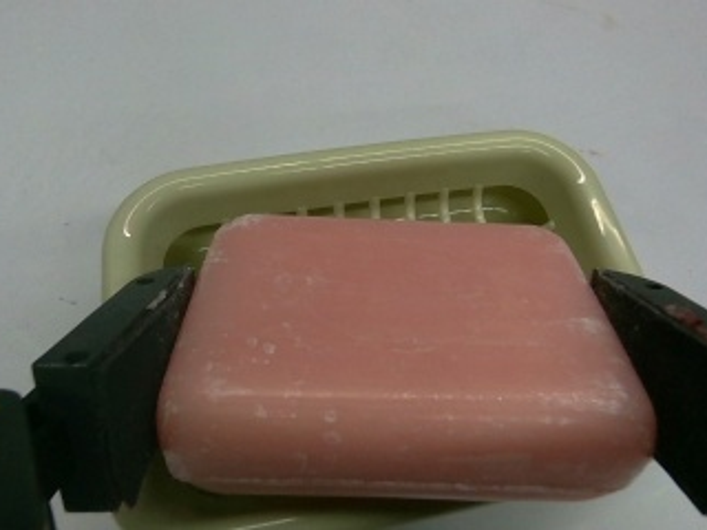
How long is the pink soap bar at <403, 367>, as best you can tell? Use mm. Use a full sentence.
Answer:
The true length of the pink soap bar at <403, 367>, not its pixel size, is 69 millimetres.
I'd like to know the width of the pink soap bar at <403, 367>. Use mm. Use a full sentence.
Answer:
The physical width of the pink soap bar at <403, 367> comes out to 45 millimetres.
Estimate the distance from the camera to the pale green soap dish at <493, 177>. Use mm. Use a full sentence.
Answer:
Along the camera's viewing axis, the pale green soap dish at <493, 177> is 129 millimetres out.
